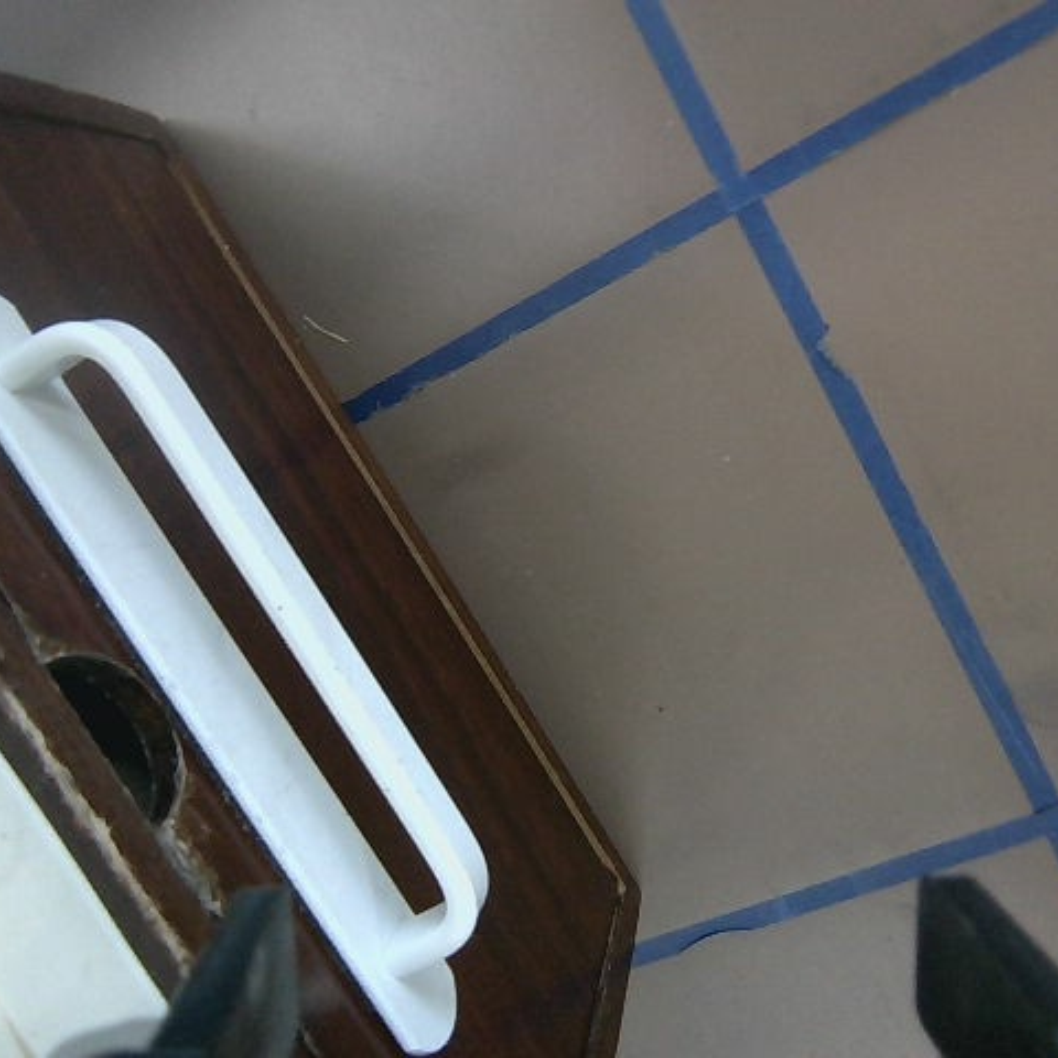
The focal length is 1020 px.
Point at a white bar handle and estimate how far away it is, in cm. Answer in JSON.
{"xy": [12, 369], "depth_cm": 22.1}
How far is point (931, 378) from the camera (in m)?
0.338
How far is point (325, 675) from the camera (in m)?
0.224
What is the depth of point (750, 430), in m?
0.355
